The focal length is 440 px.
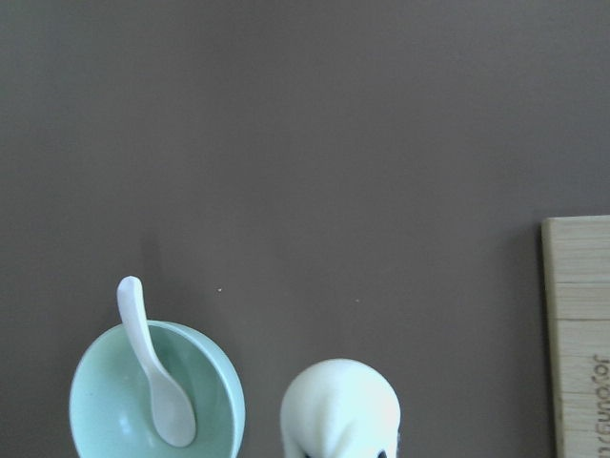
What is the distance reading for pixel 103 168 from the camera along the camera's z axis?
38.8 cm

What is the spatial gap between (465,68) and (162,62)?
0.245 meters

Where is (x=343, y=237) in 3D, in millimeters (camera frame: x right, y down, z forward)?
(28, 7, 328)

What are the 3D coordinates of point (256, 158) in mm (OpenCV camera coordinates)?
(-39, -54, 349)

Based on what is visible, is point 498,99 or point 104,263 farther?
point 104,263

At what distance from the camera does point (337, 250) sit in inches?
12.94

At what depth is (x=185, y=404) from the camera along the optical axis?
1.090 ft

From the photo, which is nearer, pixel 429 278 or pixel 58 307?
pixel 429 278

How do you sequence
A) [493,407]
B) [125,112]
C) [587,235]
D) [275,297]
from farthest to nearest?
1. [125,112]
2. [275,297]
3. [493,407]
4. [587,235]

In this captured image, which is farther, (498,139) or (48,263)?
(48,263)

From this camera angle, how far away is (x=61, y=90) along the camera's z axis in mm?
404

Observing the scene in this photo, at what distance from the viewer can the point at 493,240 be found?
0.300m

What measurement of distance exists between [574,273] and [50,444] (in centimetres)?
44.5

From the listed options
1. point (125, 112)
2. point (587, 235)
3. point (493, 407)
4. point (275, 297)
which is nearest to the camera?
point (587, 235)

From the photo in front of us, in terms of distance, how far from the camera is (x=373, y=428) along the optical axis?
176 millimetres

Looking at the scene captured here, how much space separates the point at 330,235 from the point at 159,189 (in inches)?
5.99

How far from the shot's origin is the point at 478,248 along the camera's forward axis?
0.302 m

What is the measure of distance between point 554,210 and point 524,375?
111 millimetres

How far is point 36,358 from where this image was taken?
40.1 cm

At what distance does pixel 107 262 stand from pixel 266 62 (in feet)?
0.713

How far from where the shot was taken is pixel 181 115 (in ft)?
1.209

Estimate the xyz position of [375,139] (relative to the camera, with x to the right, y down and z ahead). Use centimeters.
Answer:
(5.1, -6.5, 32.4)

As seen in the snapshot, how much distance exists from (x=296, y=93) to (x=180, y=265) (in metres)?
0.167
